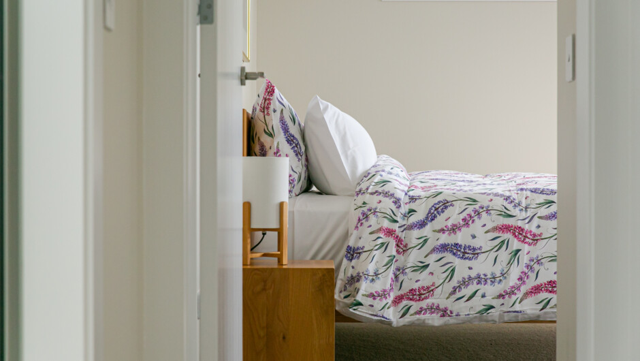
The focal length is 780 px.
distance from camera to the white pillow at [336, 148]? 356.5 cm
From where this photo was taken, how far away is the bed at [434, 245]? 319.2 cm
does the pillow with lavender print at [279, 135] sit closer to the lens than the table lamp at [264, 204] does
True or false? False
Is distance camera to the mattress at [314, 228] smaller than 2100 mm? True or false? False
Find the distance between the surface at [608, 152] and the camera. 224.9 cm
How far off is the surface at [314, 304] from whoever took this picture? 294.5 cm
